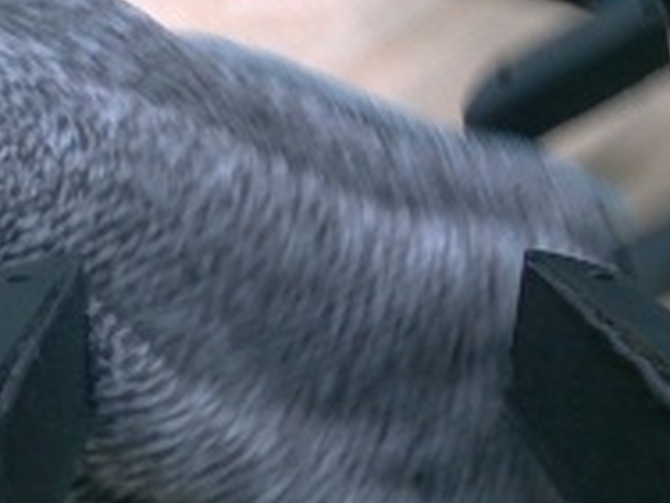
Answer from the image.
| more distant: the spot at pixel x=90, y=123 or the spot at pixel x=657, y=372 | The spot at pixel x=90, y=123 |
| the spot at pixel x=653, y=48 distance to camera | 155 mm |
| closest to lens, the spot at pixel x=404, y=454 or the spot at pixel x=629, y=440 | The spot at pixel x=629, y=440 |
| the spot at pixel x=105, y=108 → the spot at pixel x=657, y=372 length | 77 mm |
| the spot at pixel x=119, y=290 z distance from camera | 96 mm |
